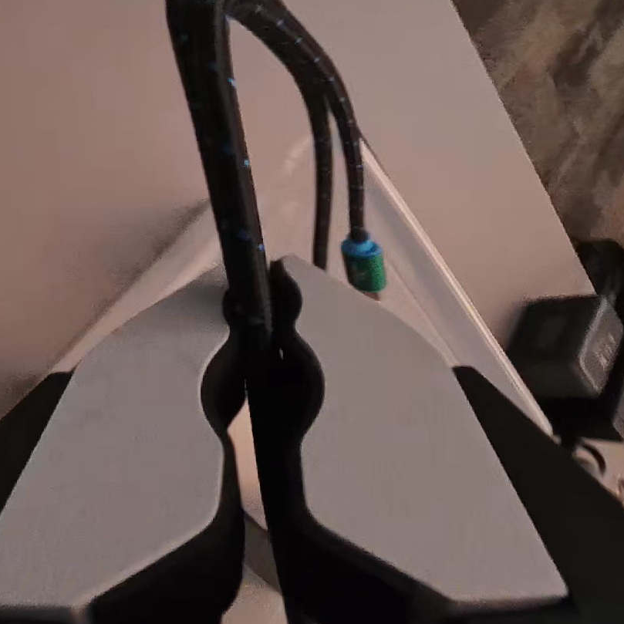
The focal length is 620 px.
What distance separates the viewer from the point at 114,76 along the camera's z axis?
0.305 metres

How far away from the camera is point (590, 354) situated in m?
0.466

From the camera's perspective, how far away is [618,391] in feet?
1.560

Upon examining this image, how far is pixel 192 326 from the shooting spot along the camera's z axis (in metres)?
0.105

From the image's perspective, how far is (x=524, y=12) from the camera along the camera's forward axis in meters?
1.897

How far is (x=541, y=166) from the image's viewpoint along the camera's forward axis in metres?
1.897

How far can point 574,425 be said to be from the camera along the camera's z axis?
482 mm
